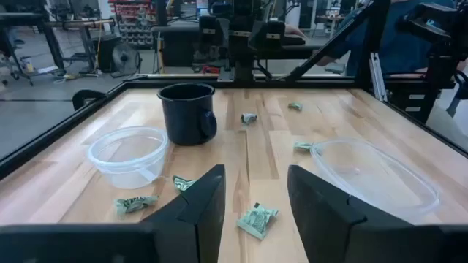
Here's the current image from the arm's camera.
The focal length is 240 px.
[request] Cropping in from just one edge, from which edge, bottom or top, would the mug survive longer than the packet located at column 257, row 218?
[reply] bottom
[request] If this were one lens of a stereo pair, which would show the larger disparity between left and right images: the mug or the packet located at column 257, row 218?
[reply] the packet
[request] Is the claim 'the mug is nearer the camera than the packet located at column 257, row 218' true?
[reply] no
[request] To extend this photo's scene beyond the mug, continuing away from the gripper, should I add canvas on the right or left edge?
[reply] left
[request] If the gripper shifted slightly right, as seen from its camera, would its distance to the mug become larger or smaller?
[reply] larger
